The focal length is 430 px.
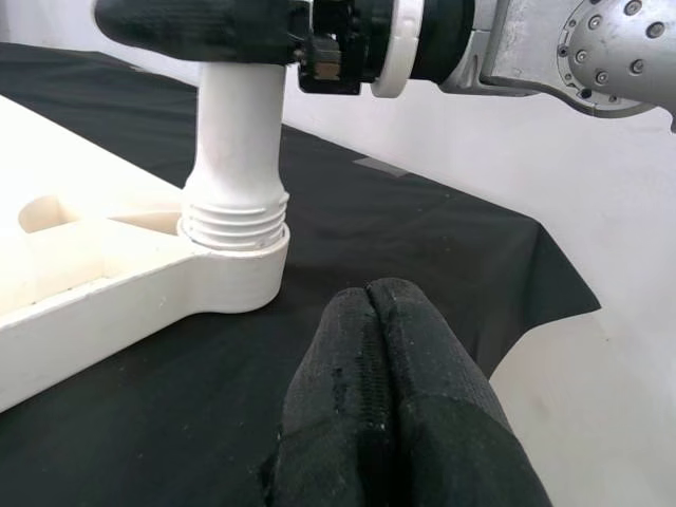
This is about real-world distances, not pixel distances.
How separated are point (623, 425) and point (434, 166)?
38.7cm

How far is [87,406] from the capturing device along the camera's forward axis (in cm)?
17.6

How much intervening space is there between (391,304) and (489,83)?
146 millimetres

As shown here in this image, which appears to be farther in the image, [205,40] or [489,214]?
[489,214]

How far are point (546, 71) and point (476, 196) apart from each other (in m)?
0.36

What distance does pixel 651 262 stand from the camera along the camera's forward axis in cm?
43.8

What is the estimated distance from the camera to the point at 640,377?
0.48 m

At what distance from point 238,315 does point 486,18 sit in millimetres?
188

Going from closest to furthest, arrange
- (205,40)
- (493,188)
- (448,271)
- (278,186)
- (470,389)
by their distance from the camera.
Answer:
(470,389), (205,40), (278,186), (448,271), (493,188)

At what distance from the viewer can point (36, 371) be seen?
179 mm

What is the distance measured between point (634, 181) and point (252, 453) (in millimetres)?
443

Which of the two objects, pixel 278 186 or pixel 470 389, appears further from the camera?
pixel 278 186

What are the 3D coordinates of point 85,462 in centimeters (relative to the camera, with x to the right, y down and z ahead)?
(-9.3, 7.6, 15.6)

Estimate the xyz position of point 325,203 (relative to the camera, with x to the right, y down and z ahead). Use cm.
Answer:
(-1.4, -4.9, 41.8)

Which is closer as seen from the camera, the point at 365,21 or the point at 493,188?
the point at 365,21

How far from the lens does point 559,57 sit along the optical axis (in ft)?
0.59

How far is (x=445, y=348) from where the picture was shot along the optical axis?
6.9 centimetres

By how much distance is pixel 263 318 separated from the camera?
24.3 cm

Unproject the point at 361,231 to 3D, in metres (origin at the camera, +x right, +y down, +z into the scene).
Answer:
(0.019, -0.019, 0.375)

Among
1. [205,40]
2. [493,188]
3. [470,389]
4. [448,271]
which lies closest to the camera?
[470,389]

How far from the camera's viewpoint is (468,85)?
188 mm

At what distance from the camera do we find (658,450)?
494 millimetres

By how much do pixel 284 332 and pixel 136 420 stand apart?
8.5 cm
